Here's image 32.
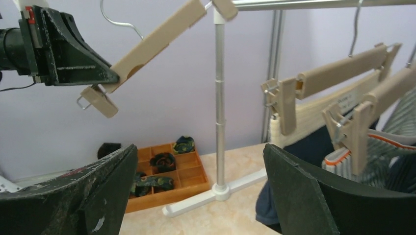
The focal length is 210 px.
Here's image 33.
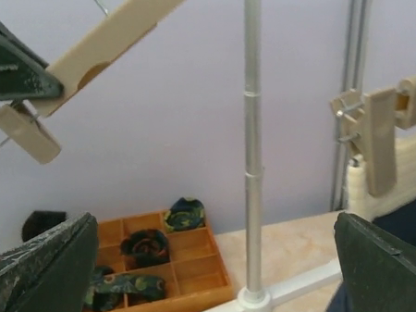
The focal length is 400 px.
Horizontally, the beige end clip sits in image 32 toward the left.
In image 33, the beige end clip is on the left.
